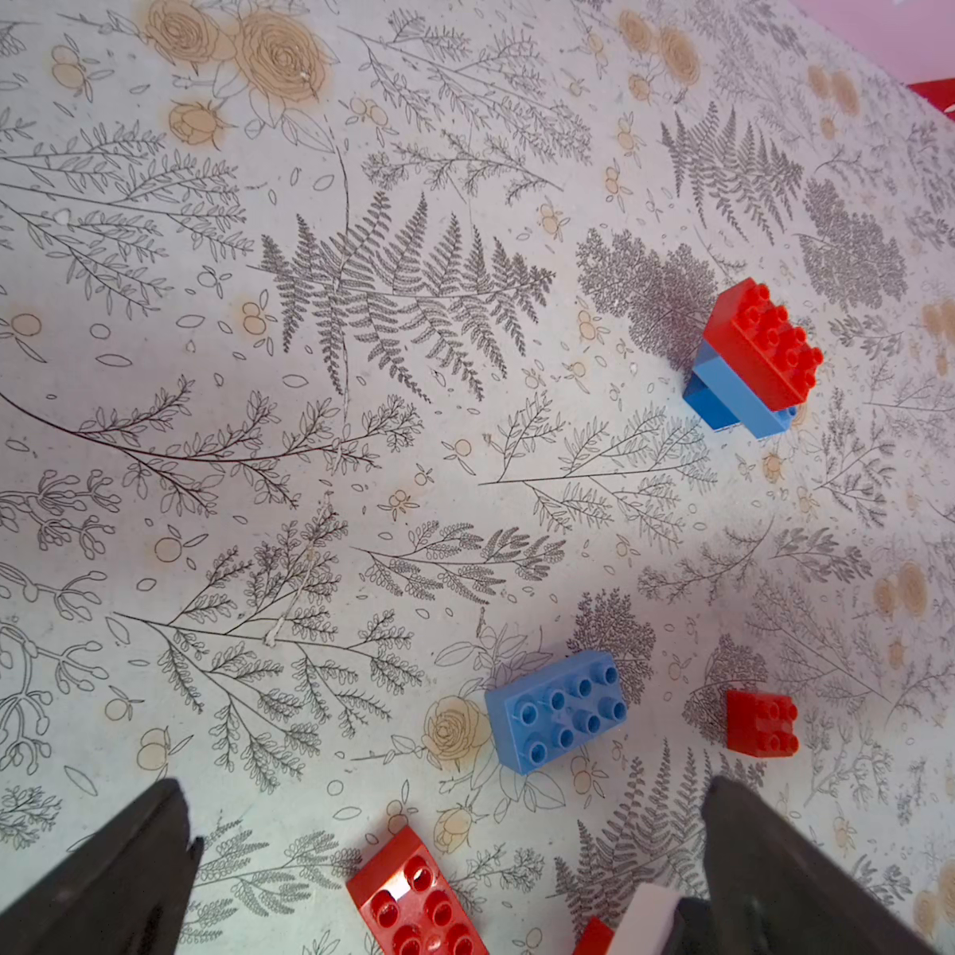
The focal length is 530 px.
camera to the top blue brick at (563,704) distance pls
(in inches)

It's 9.4 in away.

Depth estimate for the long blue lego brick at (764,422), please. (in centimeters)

I'd say 31.3 cm.

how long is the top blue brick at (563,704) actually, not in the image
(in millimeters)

I'd say 67 mm.

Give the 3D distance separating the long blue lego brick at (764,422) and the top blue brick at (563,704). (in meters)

My estimate is 0.199 m.

